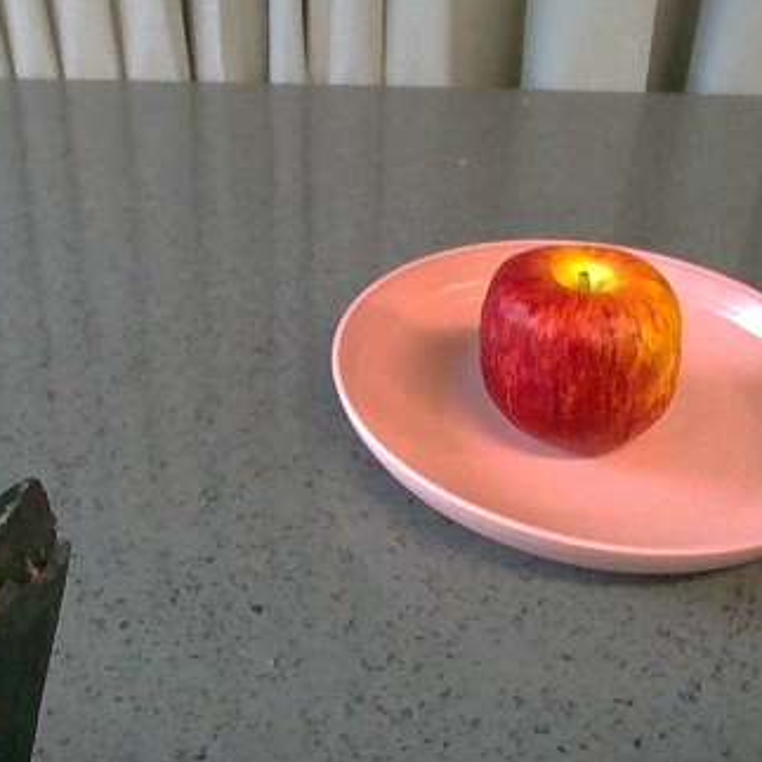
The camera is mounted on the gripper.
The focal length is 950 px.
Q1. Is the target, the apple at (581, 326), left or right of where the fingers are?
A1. right

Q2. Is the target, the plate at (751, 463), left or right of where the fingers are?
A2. right

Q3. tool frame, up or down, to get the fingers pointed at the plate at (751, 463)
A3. down

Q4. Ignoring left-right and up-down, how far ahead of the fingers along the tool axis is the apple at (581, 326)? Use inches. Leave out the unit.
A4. 7

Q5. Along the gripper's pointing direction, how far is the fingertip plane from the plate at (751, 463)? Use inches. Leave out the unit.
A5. 7

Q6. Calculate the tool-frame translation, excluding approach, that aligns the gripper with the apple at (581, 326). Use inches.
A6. 3 right, 4 down

